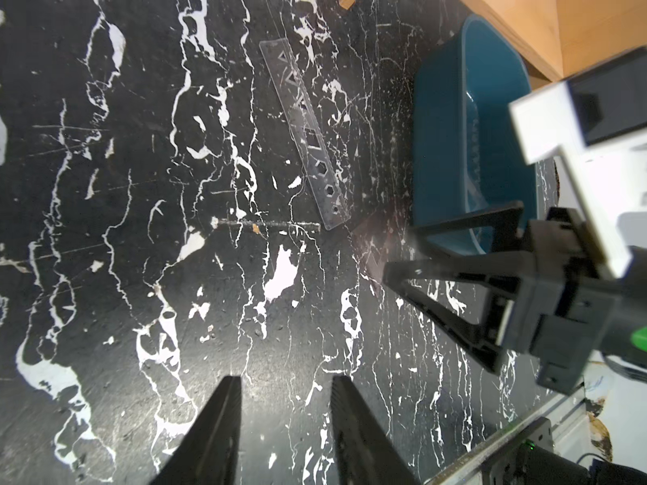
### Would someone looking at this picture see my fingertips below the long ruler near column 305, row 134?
yes

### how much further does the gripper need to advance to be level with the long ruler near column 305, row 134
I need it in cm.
19.1 cm

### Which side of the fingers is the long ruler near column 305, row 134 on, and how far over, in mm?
15 mm right

